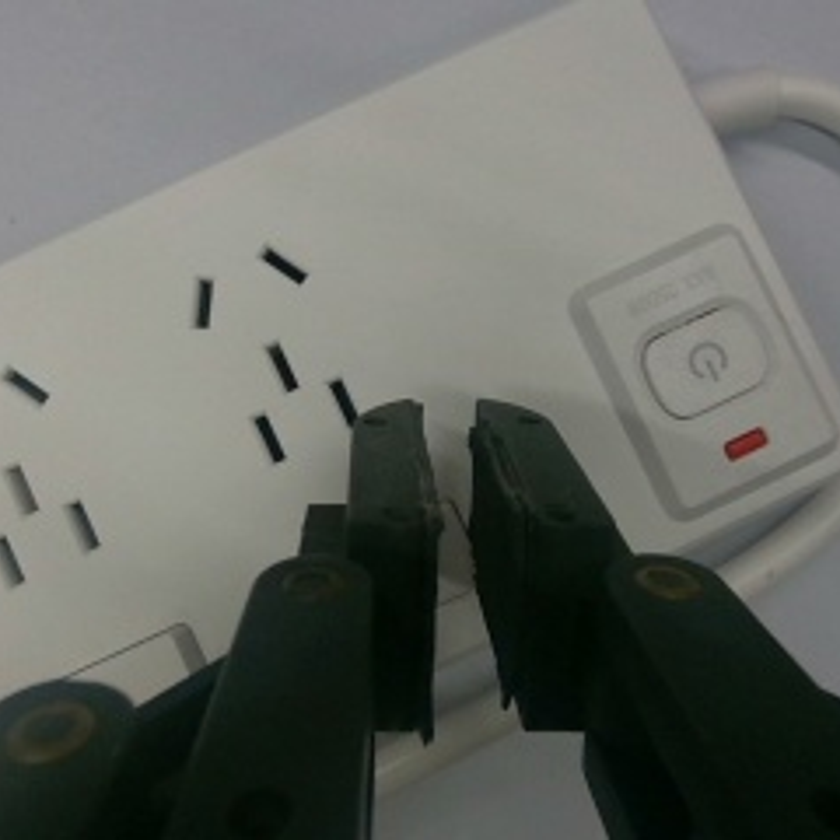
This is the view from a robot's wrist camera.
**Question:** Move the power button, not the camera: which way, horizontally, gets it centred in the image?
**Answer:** left

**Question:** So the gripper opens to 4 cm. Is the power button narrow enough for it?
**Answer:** yes

